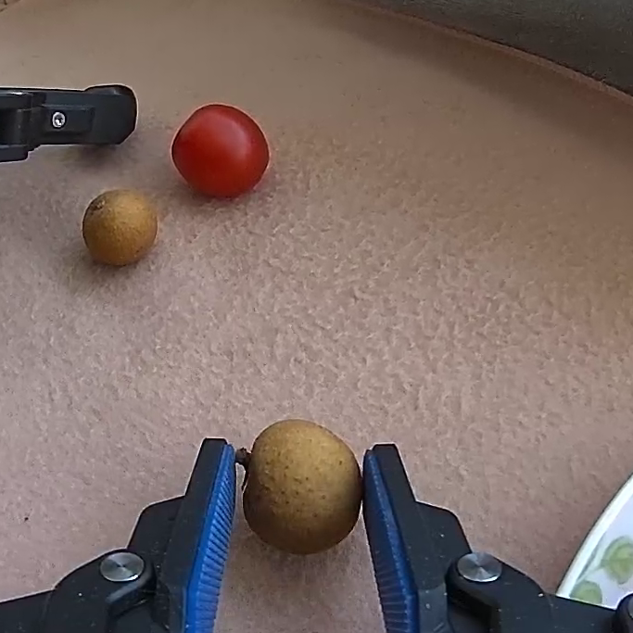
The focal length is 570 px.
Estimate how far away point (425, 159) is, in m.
0.204
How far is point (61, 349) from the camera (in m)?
0.168
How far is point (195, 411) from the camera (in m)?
0.154
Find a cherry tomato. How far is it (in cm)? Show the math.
Position in the image: (219, 149)
Opposite edges: (188, 184), (252, 120)
Apparent size = √((252 - 188)² + (184 - 120)²) = 91 px
Physical size ≈ 3.1 cm
Distance from the camera = focal length · physical size / apparent size = 570 · 3.1 / 91 = 19.4 cm
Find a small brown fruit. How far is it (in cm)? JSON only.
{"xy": [300, 497], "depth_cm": 11.5}
